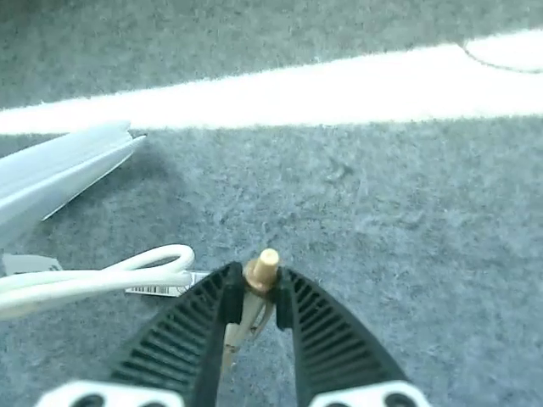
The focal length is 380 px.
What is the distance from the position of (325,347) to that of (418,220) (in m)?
0.135

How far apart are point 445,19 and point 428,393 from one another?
204mm

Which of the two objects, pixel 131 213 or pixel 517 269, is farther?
pixel 131 213

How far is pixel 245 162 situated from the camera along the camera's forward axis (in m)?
0.244

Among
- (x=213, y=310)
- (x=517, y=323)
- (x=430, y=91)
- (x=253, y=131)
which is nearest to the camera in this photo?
(x=213, y=310)

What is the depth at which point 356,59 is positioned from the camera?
23.0 cm

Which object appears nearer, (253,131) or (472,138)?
(472,138)

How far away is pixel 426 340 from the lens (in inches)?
7.85

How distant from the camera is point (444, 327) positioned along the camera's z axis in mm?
198

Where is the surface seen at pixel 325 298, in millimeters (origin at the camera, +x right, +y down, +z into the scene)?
(13, 28, 111)

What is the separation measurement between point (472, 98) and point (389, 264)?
0.328 feet

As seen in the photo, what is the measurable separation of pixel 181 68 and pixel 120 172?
8.6 centimetres

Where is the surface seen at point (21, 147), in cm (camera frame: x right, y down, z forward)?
(-20.8, -4.5, 30.6)

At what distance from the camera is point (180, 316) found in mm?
99

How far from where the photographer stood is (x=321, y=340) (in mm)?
95

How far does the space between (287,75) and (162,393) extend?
0.207 metres

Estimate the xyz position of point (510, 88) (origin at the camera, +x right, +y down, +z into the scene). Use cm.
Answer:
(12.1, -6.1, 20.2)

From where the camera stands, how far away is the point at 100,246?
271mm

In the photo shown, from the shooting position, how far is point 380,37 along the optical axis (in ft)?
0.745

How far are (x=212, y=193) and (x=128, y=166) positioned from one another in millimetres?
71

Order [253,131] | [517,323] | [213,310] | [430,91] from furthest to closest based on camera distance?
[253,131] > [430,91] > [517,323] > [213,310]

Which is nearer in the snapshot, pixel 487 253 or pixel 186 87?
pixel 487 253

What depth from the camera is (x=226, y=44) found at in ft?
0.850
